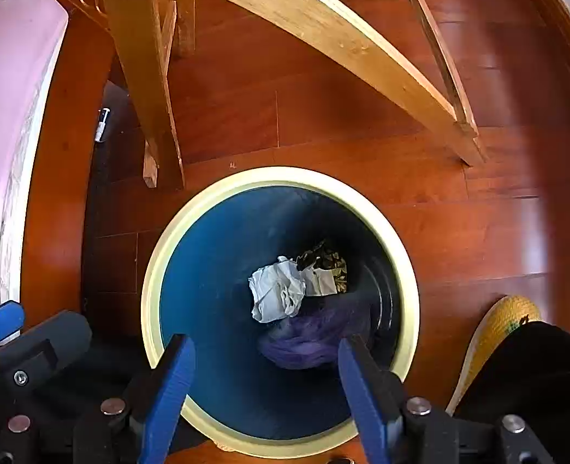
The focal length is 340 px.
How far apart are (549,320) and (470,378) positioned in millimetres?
167

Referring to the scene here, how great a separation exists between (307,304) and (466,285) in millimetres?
241

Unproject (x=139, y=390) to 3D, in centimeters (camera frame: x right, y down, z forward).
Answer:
(-4.0, 4.3, 7.9)

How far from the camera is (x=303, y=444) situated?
224mm

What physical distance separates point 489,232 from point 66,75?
0.726 m

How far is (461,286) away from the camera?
447mm

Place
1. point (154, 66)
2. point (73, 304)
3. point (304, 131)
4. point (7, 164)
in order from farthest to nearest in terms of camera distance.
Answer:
point (304, 131) → point (73, 304) → point (7, 164) → point (154, 66)

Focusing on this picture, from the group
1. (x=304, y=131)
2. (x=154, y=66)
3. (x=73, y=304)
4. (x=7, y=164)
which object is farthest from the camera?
(x=304, y=131)

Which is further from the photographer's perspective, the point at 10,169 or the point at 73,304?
the point at 73,304

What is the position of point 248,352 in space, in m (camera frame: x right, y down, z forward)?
(-0.048, 0.157, 0.421)

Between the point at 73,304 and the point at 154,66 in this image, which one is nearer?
the point at 154,66

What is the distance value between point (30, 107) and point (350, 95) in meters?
0.514

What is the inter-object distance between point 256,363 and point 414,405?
14.71 inches

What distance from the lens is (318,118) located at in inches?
21.66

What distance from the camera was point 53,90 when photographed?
16.24 inches

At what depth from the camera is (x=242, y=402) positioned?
31.3 cm

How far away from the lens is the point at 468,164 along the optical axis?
0.464 metres

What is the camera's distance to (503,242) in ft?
1.426

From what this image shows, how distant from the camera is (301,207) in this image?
36.5 centimetres

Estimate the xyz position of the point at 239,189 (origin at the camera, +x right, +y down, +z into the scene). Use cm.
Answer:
(-4.0, -3.8, 29.3)

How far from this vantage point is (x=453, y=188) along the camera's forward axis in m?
0.470

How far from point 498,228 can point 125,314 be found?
685 mm
